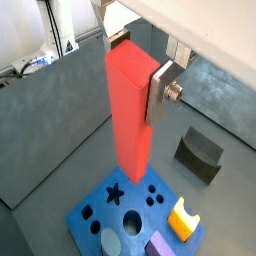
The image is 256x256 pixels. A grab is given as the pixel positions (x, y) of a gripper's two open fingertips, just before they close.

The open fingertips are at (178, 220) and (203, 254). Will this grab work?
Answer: No

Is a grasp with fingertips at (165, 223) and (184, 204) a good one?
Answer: Yes

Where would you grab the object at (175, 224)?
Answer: [[173, 196], [191, 250]]

